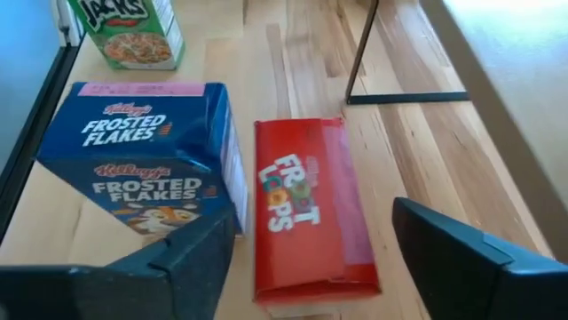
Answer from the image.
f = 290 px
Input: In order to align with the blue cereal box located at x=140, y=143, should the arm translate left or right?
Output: Easy: left.
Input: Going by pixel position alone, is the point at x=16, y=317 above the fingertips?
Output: No.
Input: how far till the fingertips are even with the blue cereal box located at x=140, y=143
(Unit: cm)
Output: 1.5 cm forward.
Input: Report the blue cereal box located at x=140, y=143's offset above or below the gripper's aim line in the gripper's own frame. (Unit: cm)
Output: It's 2.2 cm up.
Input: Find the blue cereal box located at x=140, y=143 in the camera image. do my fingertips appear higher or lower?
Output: In the camera image, the fingertips appear lower than the blue cereal box located at x=140, y=143.
